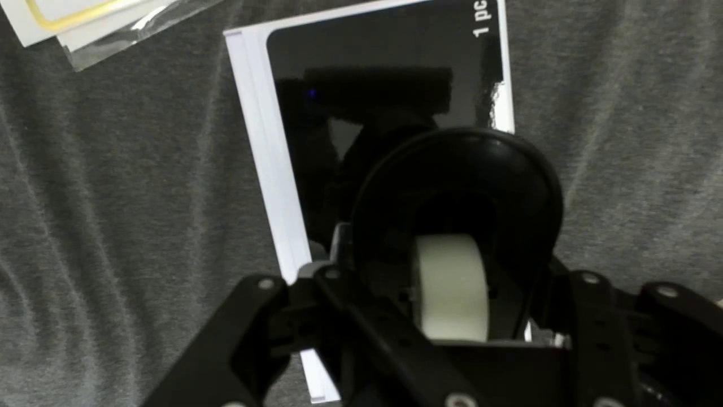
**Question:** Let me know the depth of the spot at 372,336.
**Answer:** Roughly 88 millimeters from the viewpoint.

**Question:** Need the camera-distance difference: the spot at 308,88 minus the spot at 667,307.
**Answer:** It's 92 millimeters farther away.

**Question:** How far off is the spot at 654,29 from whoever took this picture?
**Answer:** Maybe 198 millimeters.

